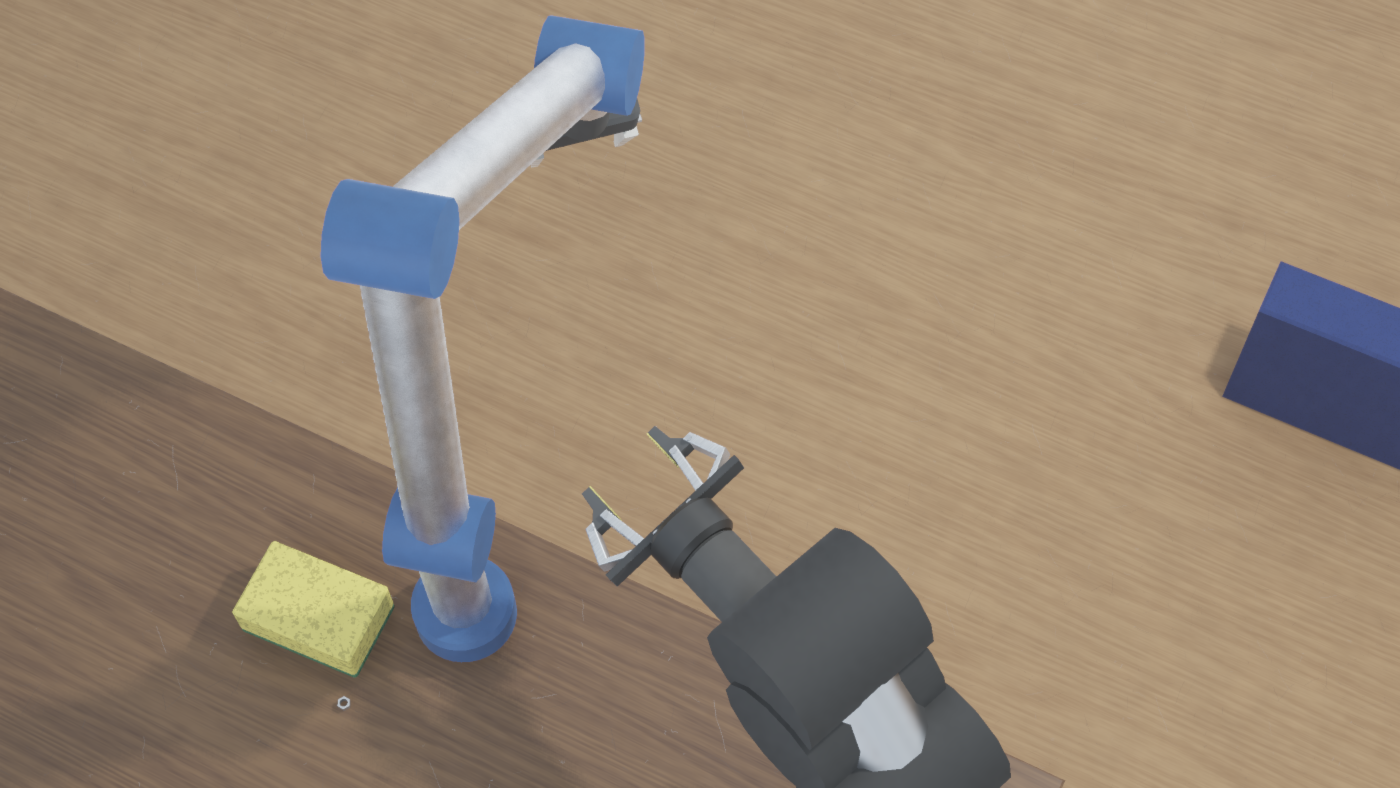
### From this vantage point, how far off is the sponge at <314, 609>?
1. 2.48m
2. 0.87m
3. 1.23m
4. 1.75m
4.

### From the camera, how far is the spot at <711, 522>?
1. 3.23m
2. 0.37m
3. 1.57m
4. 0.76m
3.

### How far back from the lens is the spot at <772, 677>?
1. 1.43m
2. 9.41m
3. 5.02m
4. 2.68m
1.

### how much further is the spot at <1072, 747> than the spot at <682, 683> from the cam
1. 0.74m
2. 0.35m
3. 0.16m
1.

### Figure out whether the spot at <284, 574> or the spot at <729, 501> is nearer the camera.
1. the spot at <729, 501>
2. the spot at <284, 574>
2.

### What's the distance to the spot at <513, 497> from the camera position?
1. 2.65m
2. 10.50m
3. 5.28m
1.

